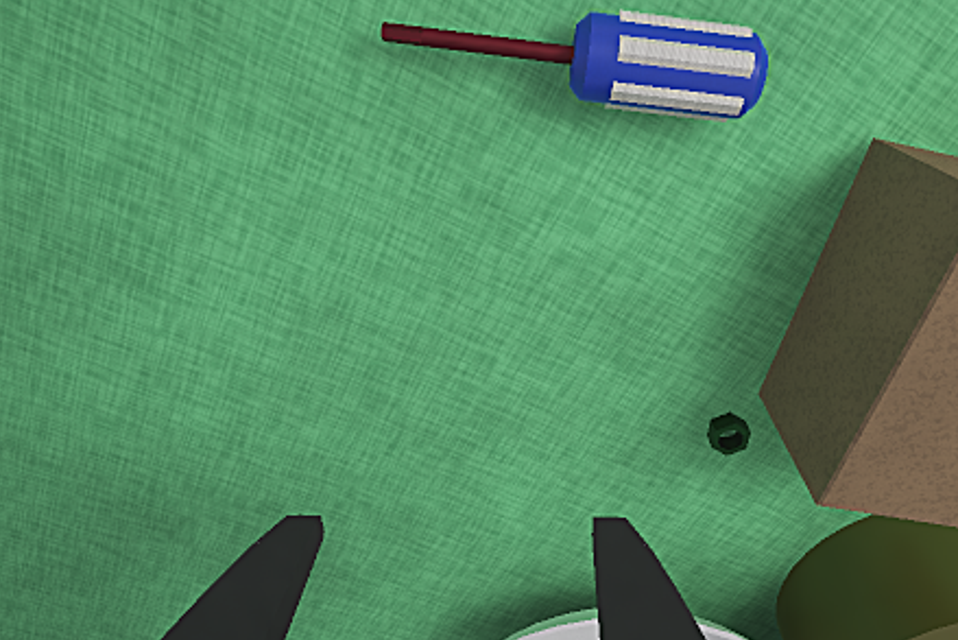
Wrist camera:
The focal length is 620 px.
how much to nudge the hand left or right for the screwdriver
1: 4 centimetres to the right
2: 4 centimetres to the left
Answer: 1
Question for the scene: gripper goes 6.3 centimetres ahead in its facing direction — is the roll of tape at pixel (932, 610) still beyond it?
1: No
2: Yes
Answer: 1
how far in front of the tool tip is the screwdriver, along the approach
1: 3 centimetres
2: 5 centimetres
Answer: 2
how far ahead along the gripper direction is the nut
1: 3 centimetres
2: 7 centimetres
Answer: 2
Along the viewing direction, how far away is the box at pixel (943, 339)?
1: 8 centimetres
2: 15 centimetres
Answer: 2
